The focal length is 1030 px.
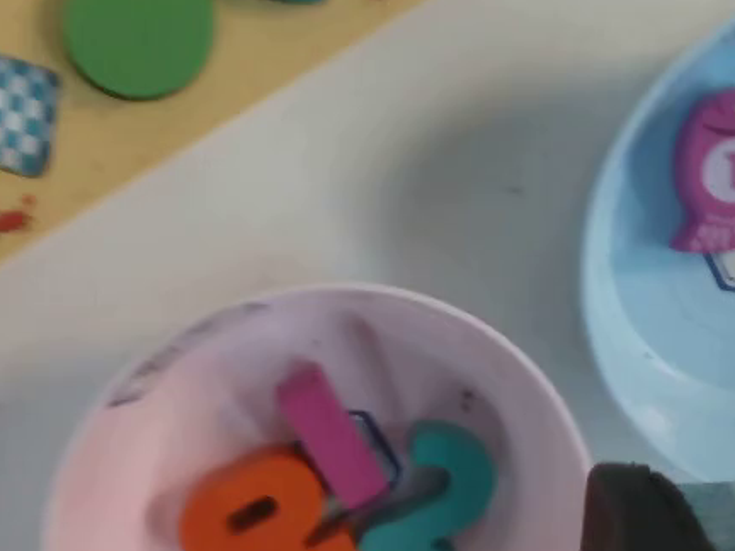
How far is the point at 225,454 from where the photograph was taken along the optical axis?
263 millimetres

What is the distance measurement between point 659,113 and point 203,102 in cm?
11.0

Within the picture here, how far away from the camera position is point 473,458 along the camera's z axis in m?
0.26

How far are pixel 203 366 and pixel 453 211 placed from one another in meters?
0.07

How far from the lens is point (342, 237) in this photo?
25.9cm

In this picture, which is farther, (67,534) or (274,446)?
(274,446)

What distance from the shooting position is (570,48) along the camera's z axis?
25.5 centimetres

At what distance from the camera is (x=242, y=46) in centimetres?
25.2

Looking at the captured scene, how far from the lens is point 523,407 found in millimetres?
236

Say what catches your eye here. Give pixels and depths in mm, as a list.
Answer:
- purple fish (725, 169): 245 mm

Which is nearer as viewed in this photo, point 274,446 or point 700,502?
point 700,502

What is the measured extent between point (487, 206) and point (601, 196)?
45 millimetres

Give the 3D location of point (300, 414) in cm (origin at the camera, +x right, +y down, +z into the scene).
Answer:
(-1.6, 3.4, 25.0)

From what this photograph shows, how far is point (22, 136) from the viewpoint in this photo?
0.25m

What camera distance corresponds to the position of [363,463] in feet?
0.83

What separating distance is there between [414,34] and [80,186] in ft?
0.29

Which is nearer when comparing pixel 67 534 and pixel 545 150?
pixel 67 534

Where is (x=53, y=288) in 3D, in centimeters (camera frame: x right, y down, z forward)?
(-7.8, 0.3, 26.0)
